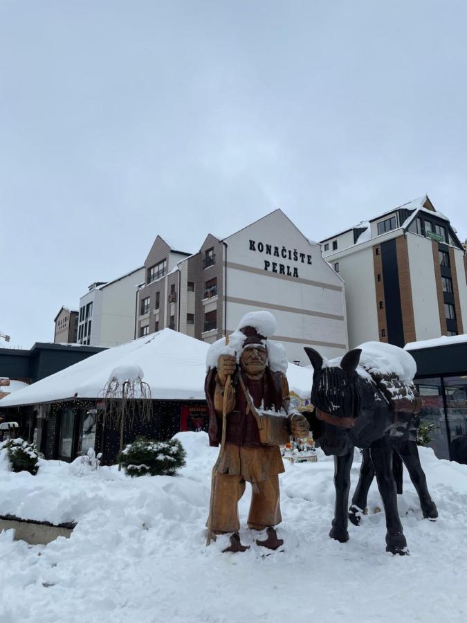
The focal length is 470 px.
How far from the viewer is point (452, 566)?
441 cm

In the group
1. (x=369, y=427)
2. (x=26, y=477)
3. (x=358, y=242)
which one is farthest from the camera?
(x=358, y=242)

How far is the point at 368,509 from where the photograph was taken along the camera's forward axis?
20.1ft

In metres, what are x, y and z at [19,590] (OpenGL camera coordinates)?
(-1.80, -2.36, -3.96)

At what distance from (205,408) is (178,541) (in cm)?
1071

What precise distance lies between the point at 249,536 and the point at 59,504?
90.0 inches

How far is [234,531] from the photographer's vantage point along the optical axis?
481 centimetres

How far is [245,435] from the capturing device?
5.09 meters

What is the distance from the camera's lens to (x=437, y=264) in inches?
1417

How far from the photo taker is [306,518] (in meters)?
5.82

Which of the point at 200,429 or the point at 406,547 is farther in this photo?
the point at 200,429

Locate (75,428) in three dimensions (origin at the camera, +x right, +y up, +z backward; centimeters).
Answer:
(-527, -388, -1563)

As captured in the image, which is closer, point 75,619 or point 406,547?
point 75,619

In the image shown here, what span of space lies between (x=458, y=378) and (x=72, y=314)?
49820mm

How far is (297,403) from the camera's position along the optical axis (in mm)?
14594

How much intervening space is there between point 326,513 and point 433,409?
1034cm

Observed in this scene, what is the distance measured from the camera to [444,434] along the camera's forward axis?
1473 cm

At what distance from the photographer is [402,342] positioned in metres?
33.7

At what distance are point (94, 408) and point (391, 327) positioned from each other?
83.9ft

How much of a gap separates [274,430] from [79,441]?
39.2ft

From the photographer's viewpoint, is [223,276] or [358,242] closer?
[223,276]

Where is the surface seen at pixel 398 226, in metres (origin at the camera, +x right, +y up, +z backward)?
(12.90, 6.69, -36.78)

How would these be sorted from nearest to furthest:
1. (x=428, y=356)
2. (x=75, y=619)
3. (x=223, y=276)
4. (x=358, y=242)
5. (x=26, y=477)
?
(x=75, y=619), (x=26, y=477), (x=428, y=356), (x=223, y=276), (x=358, y=242)
